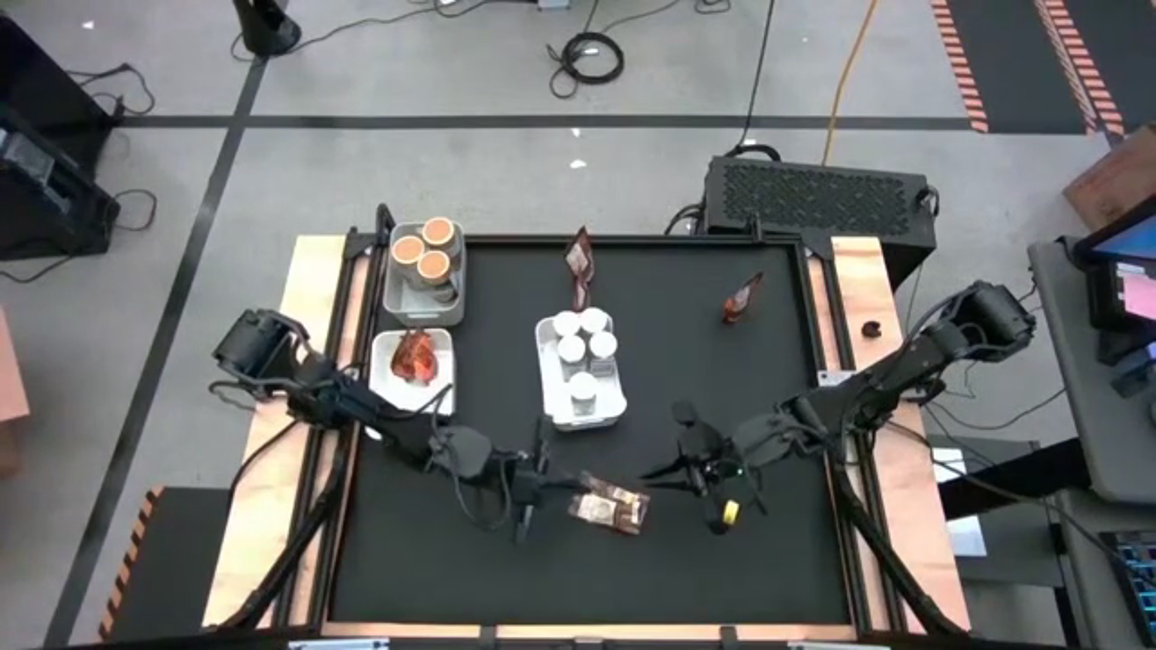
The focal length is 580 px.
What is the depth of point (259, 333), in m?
0.675
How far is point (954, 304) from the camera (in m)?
0.704
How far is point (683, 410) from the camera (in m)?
0.840
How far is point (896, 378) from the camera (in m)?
0.704
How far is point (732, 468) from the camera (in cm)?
77.9
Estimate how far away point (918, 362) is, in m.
0.691
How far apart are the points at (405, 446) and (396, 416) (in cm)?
4.4
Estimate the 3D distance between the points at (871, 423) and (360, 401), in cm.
75.9
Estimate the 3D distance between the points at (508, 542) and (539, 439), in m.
0.146
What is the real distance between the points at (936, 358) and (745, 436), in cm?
24.2
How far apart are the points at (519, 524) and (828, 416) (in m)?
0.432
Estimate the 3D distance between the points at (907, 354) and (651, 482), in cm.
37.4
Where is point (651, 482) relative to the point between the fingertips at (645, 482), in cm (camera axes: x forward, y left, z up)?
-1.0, -0.7, 0.3
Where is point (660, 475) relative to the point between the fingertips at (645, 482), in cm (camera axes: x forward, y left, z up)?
-0.9, -2.0, 1.3
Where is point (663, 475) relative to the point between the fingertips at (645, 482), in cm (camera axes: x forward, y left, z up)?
-0.7, -2.5, 1.2
